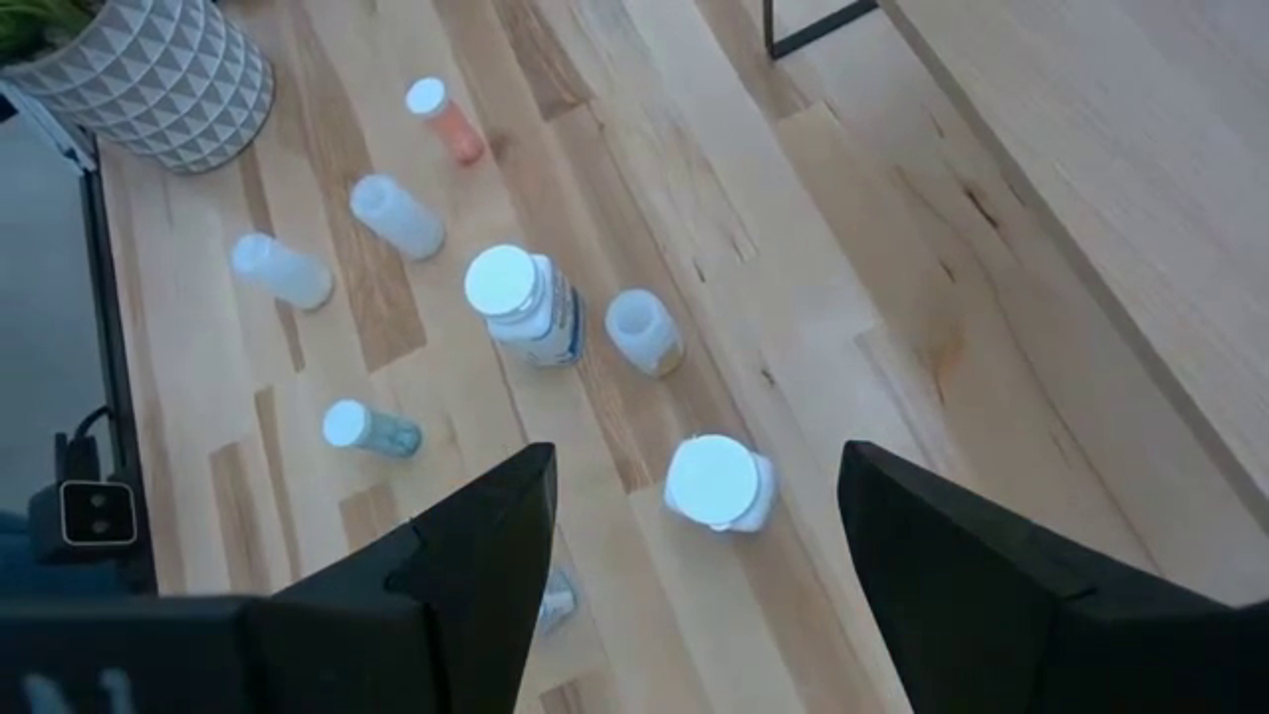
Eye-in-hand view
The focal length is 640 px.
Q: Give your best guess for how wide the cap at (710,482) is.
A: 4.0 centimeters
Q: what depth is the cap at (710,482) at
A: 28.2 centimeters
